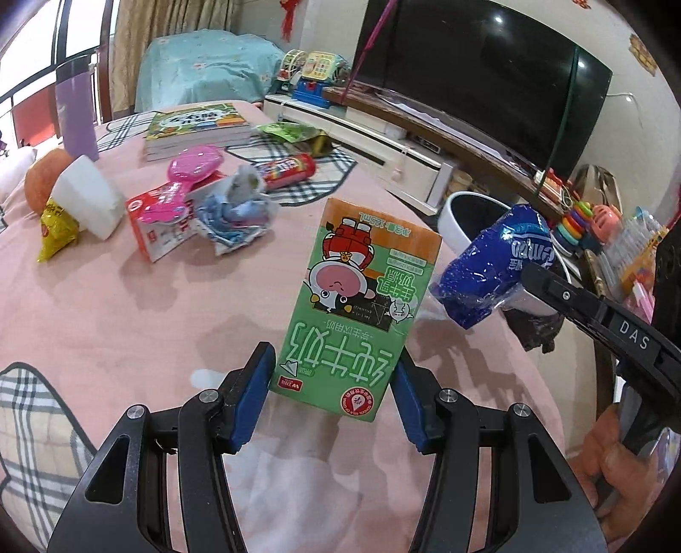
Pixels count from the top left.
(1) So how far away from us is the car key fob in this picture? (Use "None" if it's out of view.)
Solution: None
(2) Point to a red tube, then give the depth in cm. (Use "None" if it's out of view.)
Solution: (289, 168), 25.8 cm
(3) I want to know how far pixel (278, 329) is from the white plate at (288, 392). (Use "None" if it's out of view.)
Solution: None
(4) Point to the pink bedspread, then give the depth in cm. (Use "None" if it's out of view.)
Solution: (127, 306), 14.6 cm
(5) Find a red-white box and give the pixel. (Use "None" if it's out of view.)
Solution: (164, 237)
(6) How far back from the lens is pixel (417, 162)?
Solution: 100.0 cm
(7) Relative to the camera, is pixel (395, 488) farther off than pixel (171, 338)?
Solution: No
